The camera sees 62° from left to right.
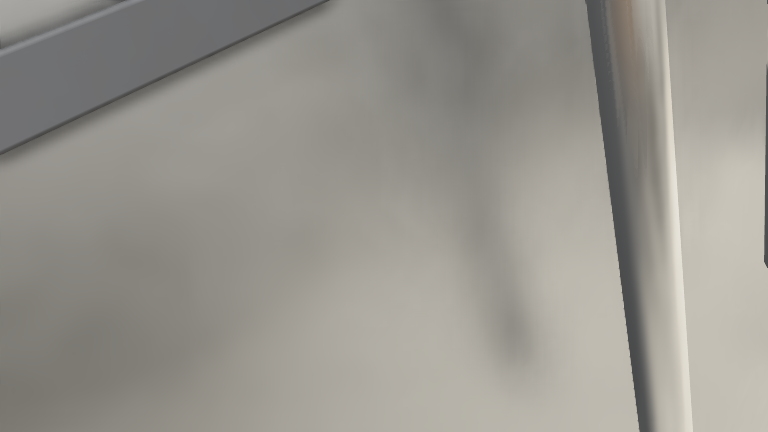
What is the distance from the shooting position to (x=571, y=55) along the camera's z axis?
437 millimetres

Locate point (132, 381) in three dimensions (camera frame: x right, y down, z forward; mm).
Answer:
(-107, 71, 272)

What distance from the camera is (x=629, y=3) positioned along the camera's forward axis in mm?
320

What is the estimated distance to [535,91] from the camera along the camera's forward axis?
0.42 metres

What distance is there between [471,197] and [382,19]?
128mm

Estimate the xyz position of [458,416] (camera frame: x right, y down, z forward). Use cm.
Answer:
(5.1, 13.7, 43.4)

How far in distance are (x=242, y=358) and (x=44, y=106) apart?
0.15 metres

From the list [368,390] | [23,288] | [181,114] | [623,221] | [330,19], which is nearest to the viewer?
[23,288]

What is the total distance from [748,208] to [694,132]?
19.7cm

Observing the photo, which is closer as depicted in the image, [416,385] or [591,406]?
[416,385]

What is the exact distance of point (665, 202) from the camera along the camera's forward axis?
379 mm

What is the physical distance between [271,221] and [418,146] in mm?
100

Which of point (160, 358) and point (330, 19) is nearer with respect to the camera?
point (160, 358)

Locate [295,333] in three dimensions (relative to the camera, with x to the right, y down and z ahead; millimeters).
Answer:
(-45, 60, 326)

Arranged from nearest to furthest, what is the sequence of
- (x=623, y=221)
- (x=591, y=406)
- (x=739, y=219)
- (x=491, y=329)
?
(x=623, y=221), (x=491, y=329), (x=591, y=406), (x=739, y=219)

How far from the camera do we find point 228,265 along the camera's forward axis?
29.2 cm

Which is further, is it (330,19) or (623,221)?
(623,221)

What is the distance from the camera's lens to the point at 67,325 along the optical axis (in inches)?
9.82

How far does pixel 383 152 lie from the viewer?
1.118 ft

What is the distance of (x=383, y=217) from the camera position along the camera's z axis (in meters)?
0.35

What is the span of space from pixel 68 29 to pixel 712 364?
76.4 centimetres

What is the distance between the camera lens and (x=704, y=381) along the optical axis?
2.439 feet

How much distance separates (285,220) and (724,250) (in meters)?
0.58
